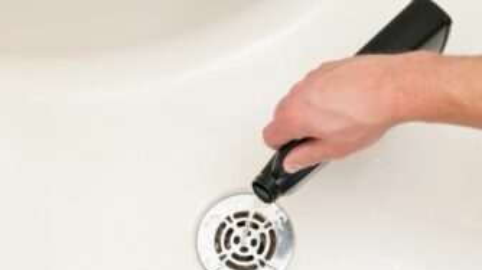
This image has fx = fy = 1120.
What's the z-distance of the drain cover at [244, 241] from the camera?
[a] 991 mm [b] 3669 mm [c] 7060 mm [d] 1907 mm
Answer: [a]
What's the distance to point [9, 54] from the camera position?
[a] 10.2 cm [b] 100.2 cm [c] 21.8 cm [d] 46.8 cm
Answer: [b]
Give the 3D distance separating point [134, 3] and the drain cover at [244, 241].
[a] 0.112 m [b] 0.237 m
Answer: [b]
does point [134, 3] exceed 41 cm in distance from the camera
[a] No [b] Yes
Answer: [b]
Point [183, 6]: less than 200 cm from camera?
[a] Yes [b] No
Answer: [a]
